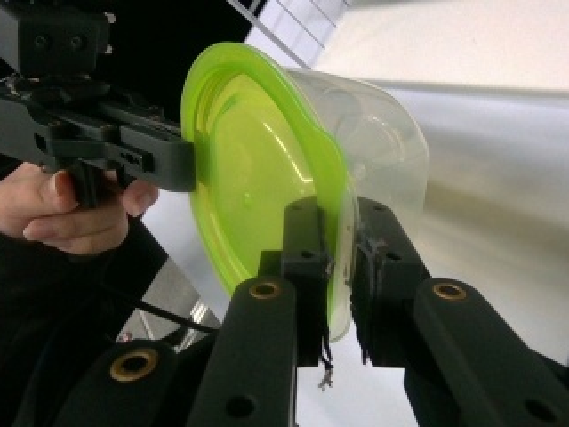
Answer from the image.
Tell me how far it is between the spot at pixel [75, 64] and the green lid at [258, 168].
1) 6.2 inches 2) 4.0 inches 3) 2.6 inches
1
Are the camera and the spot at pixel [11, 249] separated by more than 21 inches?
1) Yes 2) No
2
Give the depth of the green lid at [258, 168] relative to the camera.
1) 1.9 inches 2) 5.3 inches 3) 3.7 inches 4) 2.6 inches
2
Please report the distance between the lens and the spot at pixel [159, 214].
1) 31.5 inches 2) 21.3 inches 3) 46.5 inches
2
Depth of the spot at pixel [25, 271] from the viewer?
1) 4.9 inches 2) 17.4 inches 3) 7.5 inches 4) 11.4 inches
4
